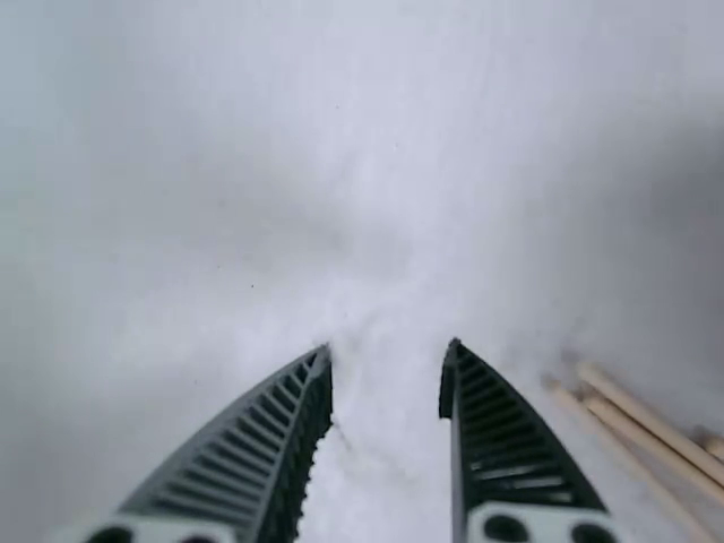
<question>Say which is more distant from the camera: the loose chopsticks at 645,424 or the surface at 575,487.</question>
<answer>the loose chopsticks at 645,424</answer>
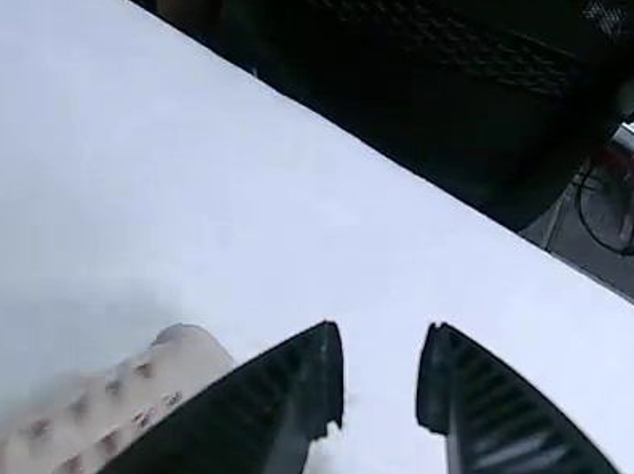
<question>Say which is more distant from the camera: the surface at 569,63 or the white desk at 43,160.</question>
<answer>the surface at 569,63</answer>
